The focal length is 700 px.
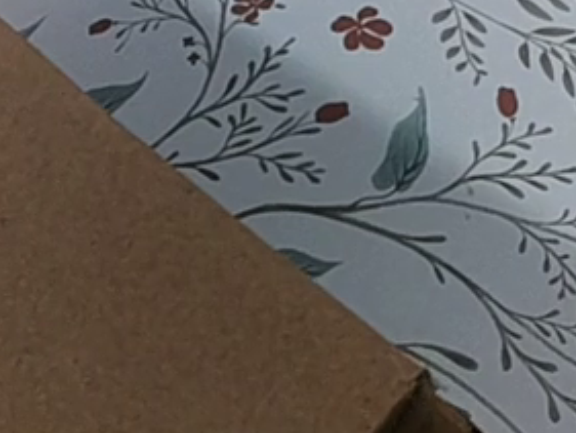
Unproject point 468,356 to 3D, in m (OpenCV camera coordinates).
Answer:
(0.044, 0.035, 0.166)

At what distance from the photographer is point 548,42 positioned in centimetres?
19.2

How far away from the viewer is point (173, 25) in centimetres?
21.2

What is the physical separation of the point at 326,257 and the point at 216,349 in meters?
0.102

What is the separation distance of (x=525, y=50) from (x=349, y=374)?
0.146 m

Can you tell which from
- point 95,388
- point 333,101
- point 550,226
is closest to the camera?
point 95,388

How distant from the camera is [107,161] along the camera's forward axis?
0.093m

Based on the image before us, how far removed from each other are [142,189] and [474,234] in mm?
109

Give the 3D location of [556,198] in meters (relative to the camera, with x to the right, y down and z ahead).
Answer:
(0.071, -0.004, 0.176)

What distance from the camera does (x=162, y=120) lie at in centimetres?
20.0

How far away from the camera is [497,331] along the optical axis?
167 mm

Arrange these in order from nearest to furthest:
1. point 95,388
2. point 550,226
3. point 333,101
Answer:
point 95,388
point 550,226
point 333,101

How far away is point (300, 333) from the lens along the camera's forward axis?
81 millimetres

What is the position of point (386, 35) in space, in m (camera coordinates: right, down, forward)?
(0.029, -0.053, 0.200)

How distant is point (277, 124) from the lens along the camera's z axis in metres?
0.195

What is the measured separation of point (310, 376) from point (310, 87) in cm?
13.1

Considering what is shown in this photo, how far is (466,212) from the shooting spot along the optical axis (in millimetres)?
178

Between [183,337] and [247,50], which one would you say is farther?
[247,50]

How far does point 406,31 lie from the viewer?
199 mm

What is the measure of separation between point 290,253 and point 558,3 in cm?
11.2

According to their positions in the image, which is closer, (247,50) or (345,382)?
(345,382)
